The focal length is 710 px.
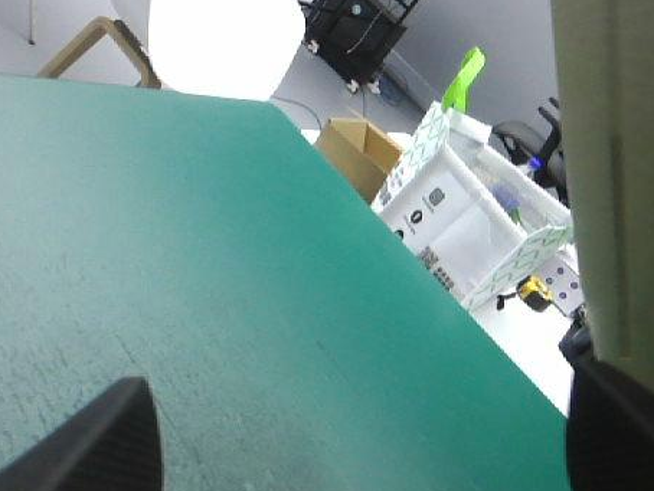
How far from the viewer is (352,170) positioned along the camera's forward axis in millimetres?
1583

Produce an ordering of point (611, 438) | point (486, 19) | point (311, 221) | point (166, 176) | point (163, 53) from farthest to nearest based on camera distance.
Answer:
point (486, 19) > point (163, 53) > point (311, 221) > point (166, 176) > point (611, 438)

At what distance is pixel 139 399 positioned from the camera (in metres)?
0.109

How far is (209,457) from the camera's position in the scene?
0.471m

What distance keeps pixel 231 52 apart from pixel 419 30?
3.559 m

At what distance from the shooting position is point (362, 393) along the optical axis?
2.064ft

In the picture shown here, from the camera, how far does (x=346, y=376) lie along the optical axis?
24.95 inches

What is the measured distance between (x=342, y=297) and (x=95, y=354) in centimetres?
30.9

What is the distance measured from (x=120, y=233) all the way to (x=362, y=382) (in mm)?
246

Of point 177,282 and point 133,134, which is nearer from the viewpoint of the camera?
point 177,282

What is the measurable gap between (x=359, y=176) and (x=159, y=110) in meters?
0.820

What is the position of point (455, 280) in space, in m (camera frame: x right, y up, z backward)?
(0.207, -0.056, -1.138)

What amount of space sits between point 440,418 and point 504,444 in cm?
9.0

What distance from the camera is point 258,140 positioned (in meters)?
0.899

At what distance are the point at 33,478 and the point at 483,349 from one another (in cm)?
80.7

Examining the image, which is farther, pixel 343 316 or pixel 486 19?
pixel 486 19

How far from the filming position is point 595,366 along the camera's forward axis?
11.3 centimetres

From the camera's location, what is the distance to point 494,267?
1102mm

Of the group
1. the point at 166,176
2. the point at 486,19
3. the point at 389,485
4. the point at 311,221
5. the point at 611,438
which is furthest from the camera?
the point at 486,19

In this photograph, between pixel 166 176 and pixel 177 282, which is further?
pixel 166 176

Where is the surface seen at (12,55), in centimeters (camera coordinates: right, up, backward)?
(-106.1, 64.4, -246.2)

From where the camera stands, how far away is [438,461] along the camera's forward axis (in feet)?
2.046

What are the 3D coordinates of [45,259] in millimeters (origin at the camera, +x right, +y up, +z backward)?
(-198, -10, -515)
